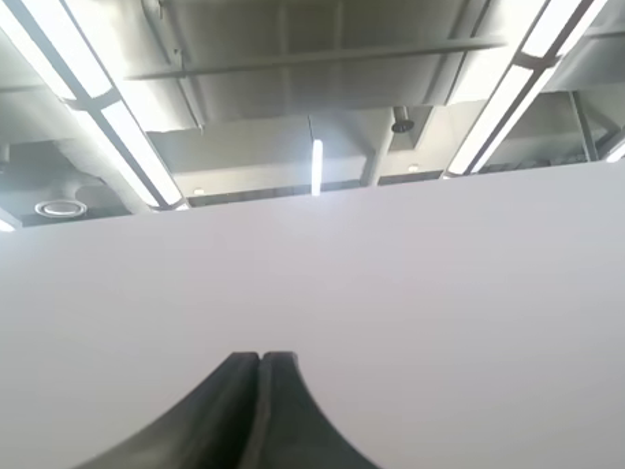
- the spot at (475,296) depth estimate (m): 0.58
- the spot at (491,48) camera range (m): 2.38
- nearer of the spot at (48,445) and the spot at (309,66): spot at (48,445)
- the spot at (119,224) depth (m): 0.61
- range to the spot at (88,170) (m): 3.55
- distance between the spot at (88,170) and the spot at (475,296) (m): 3.44
